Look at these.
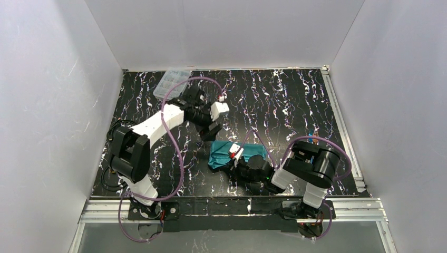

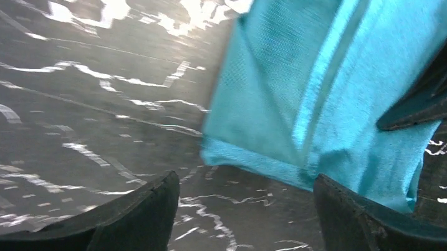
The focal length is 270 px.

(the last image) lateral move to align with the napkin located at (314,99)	right 1.8 in
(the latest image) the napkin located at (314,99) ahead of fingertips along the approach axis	2.2 in
